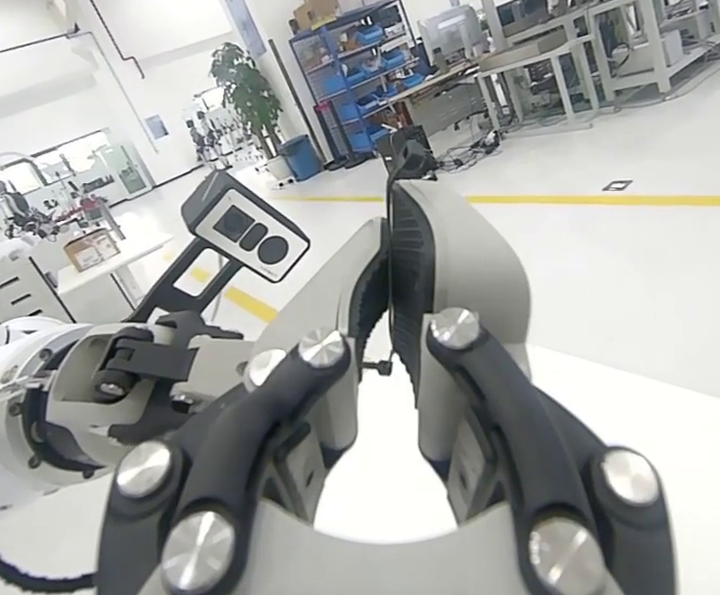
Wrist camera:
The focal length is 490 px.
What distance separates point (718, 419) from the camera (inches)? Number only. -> 17.7
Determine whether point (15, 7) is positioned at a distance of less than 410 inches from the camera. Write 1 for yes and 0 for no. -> 1
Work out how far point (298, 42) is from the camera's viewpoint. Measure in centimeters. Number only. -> 480.3
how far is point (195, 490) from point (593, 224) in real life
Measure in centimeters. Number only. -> 246.1
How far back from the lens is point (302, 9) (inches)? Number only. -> 183.0
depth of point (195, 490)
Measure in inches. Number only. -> 2.8
